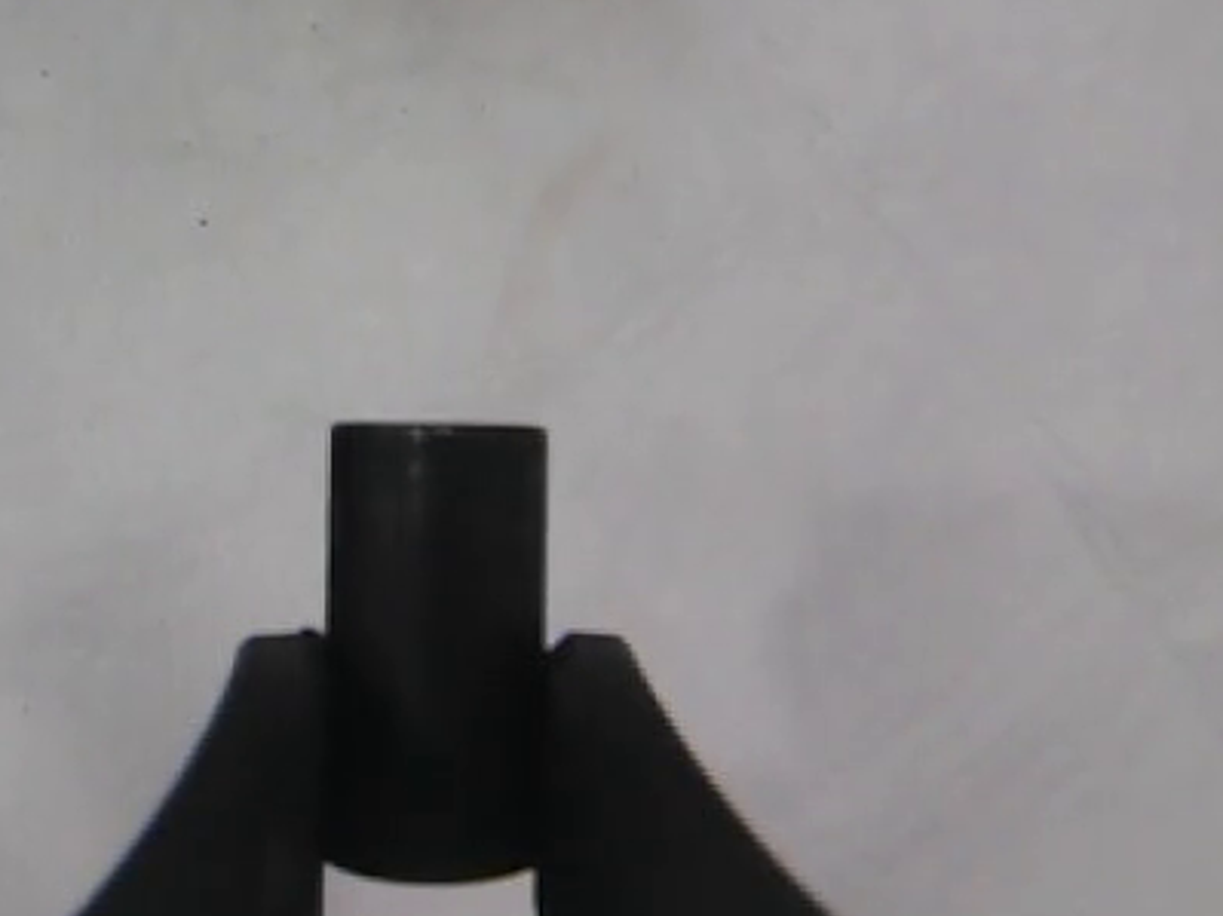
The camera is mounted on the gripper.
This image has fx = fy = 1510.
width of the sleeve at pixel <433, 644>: 0.017 m
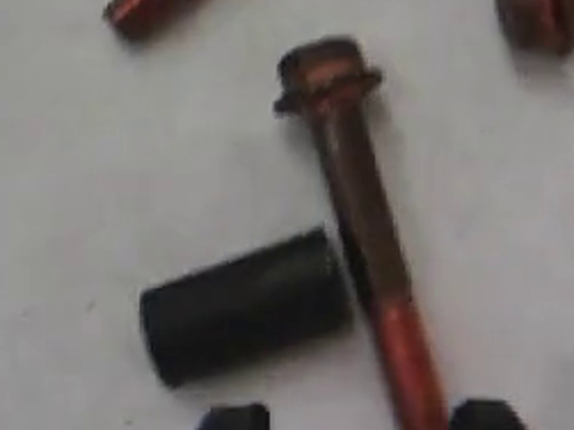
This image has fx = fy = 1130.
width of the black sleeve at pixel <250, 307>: 0.018 m
